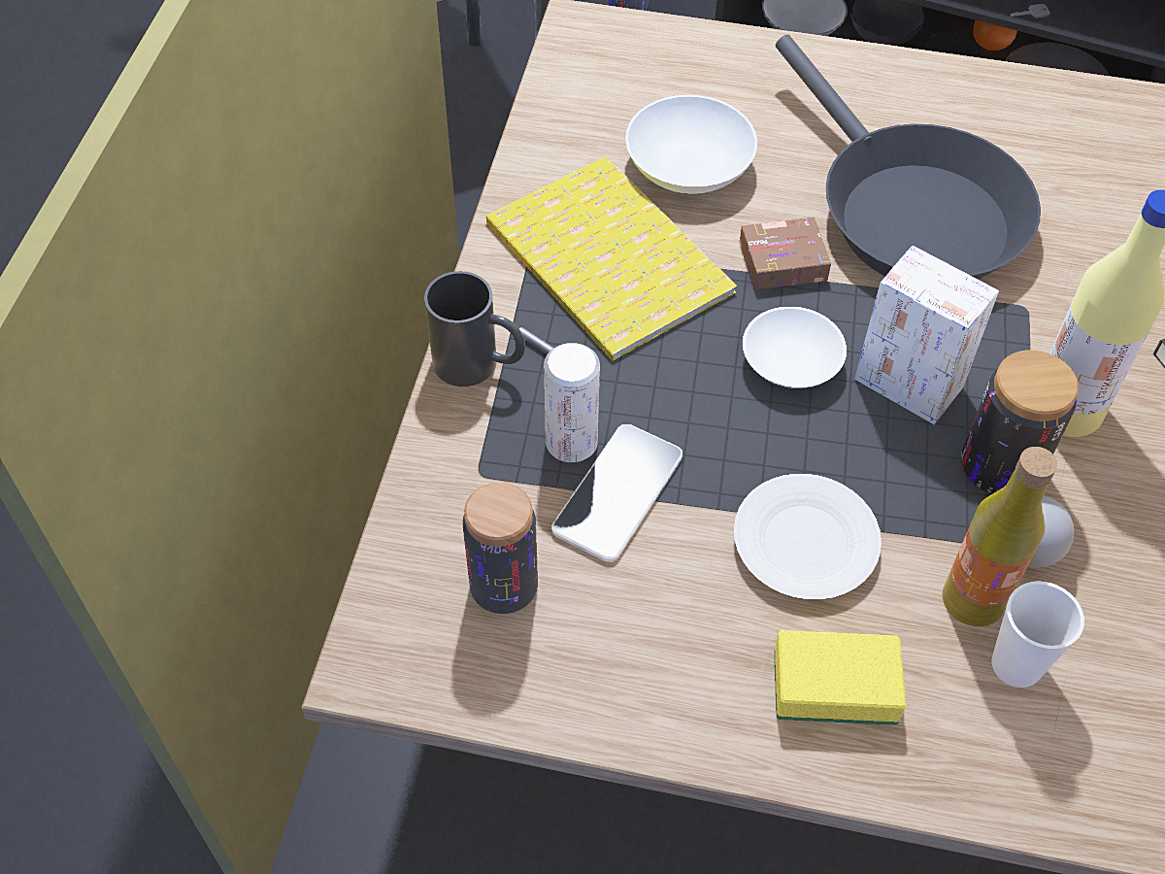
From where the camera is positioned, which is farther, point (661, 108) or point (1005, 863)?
point (1005, 863)

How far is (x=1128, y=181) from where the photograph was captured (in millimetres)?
1689

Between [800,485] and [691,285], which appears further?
[691,285]

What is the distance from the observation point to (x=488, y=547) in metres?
1.253

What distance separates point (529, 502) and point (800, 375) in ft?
1.289

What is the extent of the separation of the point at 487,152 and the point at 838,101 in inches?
42.99

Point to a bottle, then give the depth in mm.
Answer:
(1113, 317), 1323 mm

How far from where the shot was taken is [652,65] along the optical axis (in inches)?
70.92

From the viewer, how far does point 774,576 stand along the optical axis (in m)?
1.361

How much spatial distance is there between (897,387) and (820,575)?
0.765ft

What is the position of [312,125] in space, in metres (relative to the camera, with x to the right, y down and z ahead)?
(-0.290, -0.333, 1.533)

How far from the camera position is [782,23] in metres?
2.500

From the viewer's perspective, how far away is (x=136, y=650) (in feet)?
4.299

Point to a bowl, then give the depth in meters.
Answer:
(691, 143), 1.714 meters

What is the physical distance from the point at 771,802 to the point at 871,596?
9.11 inches

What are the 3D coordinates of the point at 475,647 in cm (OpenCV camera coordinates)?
(-10.0, 19.5, 133.0)

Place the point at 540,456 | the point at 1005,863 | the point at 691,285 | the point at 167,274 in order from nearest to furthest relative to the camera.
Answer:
the point at 167,274 → the point at 540,456 → the point at 691,285 → the point at 1005,863

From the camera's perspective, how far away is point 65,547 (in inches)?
44.66

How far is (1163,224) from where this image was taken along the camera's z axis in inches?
49.24
